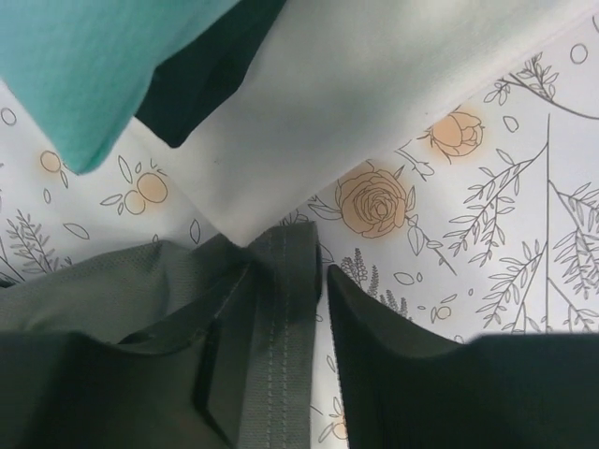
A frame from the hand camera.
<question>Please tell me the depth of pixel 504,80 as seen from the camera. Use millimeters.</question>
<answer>~130 millimeters.</answer>
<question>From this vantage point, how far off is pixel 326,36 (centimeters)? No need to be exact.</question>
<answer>~8 centimeters.</answer>
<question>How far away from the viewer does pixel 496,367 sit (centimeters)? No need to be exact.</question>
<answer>~3 centimeters.</answer>
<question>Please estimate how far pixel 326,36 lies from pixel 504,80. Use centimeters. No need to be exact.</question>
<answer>~8 centimeters.</answer>
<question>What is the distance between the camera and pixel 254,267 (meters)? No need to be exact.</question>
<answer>~0.14 meters.</answer>
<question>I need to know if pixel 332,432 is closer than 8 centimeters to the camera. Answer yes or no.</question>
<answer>No.</answer>
